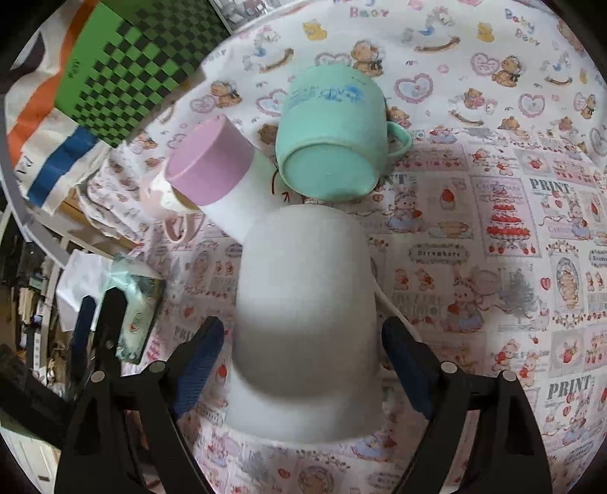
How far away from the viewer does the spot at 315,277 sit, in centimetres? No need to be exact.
Around 10 cm.
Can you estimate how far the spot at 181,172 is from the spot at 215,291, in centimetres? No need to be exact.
About 13 cm.
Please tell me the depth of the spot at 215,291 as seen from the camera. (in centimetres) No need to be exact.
It's about 22 cm away.
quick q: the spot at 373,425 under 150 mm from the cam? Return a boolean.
true
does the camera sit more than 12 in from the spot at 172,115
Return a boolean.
false
